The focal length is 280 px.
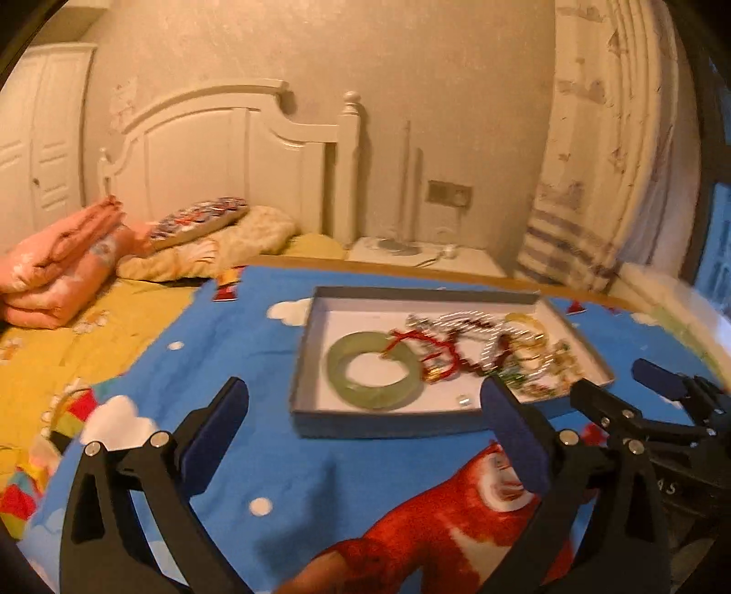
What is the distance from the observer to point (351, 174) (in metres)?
0.94

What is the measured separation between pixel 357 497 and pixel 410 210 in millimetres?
1025

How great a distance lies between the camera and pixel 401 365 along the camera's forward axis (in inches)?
9.69

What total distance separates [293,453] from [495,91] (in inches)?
47.30

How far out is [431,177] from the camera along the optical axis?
967 millimetres

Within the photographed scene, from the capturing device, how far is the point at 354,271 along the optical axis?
1.368 feet

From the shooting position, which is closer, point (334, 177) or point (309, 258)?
point (309, 258)

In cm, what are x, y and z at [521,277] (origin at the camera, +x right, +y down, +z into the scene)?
(49.5, -7.5, 79.0)

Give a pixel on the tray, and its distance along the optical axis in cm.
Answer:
[389,423], 16.8 cm

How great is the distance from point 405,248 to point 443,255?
135 millimetres

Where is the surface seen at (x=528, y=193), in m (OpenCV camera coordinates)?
(0.657, -0.433, 0.935)

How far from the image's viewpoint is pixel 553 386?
0.717 ft

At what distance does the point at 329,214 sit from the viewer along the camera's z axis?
1.05 meters

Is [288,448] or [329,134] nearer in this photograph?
[288,448]

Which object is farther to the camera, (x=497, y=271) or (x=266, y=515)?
(x=497, y=271)

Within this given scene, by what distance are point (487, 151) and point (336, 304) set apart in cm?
94.9

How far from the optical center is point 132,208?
108.6cm

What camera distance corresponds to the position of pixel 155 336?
1.599ft
